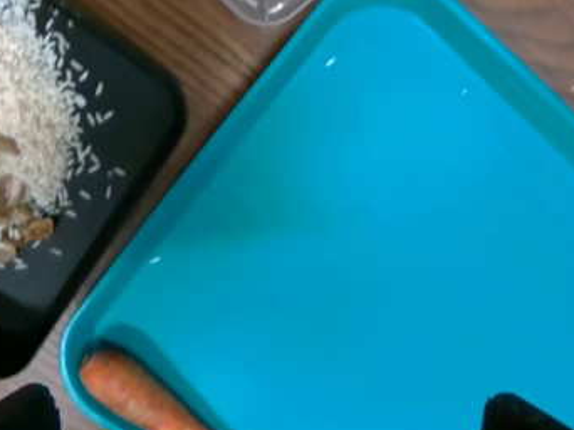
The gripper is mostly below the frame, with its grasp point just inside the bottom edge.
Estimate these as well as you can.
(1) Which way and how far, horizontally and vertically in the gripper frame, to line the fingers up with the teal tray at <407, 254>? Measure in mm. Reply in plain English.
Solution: The sideways and vertical offset from the gripper's axis to the teal tray at <407, 254> is 79 mm right and 84 mm down.
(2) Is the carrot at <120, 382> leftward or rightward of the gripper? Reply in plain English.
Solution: The side of the gripper that the carrot at <120, 382> is on is the left.
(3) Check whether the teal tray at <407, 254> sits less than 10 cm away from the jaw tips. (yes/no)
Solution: No.
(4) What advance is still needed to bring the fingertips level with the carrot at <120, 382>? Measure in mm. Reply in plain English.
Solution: The carrot at <120, 382> lies ahead of the gripper tips, along the gripper axis, by 155 mm.
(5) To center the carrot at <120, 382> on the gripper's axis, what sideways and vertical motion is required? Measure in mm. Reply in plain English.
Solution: In the gripper's frame, pointing the fingers straight at the carrot at <120, 382> calls for a shift of 82 mm left and 135 mm down.
